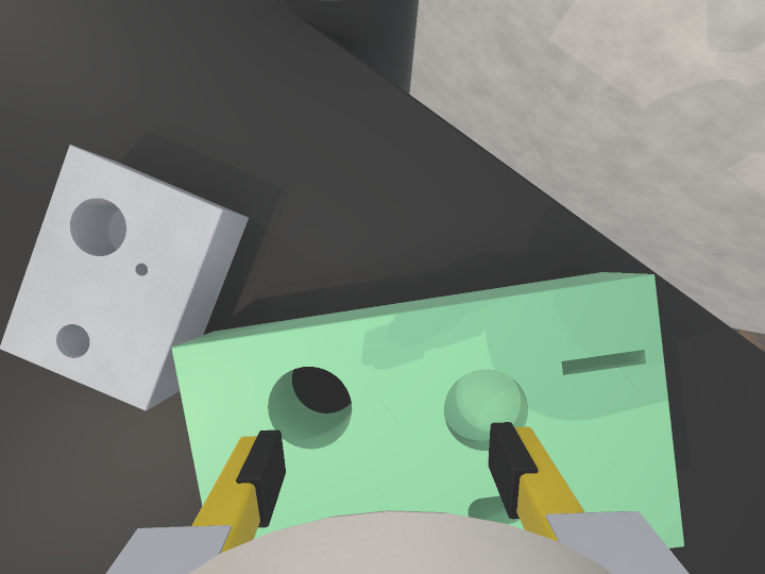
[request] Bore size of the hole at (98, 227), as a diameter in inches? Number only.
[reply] 1.1
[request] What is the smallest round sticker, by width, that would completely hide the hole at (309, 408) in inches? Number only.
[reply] 1.5
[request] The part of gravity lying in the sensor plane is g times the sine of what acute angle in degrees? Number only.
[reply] 4
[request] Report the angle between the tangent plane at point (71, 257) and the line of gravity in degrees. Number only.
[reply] 90
